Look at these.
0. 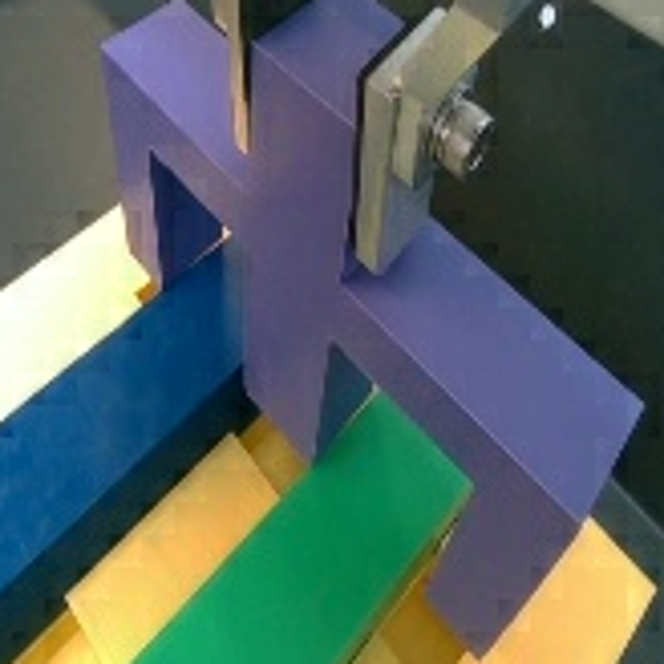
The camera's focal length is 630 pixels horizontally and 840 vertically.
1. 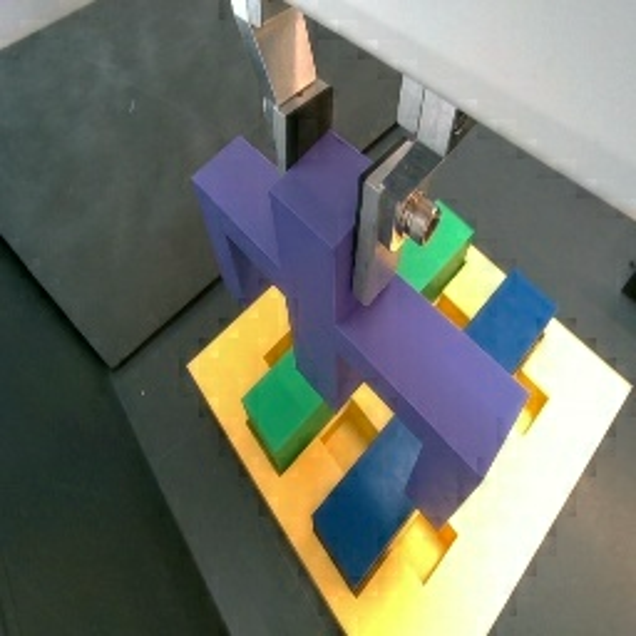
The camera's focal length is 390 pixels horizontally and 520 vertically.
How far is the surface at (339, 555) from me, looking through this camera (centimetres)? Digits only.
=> 21.1
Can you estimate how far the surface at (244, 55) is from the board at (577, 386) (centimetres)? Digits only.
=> 36.3
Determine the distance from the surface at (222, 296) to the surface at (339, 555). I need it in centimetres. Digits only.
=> 23.8
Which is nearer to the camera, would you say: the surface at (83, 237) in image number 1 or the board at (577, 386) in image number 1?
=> board at (577, 386) in image number 1
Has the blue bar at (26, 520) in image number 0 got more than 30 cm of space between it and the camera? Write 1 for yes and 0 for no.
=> 0
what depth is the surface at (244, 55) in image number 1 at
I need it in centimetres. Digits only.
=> 38.5
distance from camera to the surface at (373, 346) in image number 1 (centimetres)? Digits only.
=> 15.0
